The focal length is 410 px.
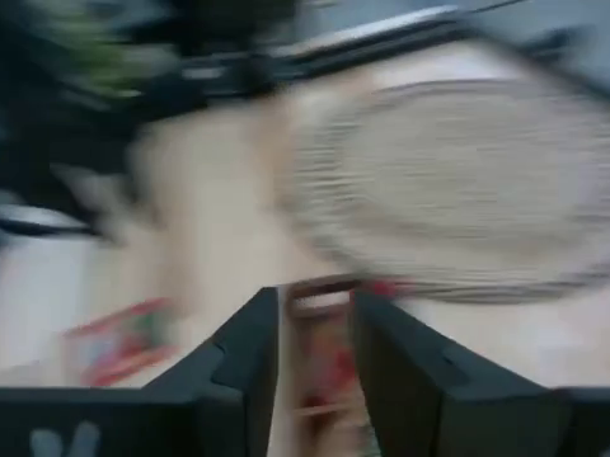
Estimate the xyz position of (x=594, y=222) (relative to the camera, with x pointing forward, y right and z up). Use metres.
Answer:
(0.368, 0.244, 0.005)

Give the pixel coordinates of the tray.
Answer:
(318, 343)

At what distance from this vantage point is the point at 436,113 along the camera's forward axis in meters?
0.521

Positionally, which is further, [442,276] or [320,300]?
[442,276]

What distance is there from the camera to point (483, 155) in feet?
1.474

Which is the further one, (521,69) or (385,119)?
(521,69)

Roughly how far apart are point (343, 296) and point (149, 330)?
0.557 ft

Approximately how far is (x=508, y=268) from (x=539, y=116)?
0.808 ft

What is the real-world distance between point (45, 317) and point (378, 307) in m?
0.364

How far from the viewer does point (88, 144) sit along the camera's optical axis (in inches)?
9.53

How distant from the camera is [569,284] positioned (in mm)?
329

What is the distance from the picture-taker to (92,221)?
0.274m

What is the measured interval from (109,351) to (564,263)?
1.209 ft

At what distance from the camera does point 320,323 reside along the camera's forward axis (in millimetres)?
265

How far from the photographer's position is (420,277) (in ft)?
1.122

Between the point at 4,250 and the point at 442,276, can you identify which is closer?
the point at 442,276

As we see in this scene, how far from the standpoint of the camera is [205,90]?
0.622 m

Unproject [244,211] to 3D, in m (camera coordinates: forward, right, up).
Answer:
(0.429, -0.064, 0.018)
